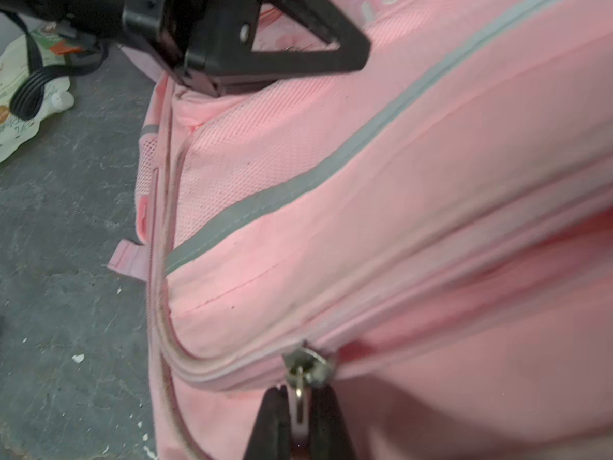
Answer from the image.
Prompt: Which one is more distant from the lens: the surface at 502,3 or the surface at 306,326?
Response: The surface at 502,3

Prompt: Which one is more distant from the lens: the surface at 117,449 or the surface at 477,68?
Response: The surface at 117,449

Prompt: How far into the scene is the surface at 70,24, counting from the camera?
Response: 15.1 centimeters

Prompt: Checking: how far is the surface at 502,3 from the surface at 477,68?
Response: 3.9 centimeters

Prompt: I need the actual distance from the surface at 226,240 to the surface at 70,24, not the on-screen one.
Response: 12.2 centimeters

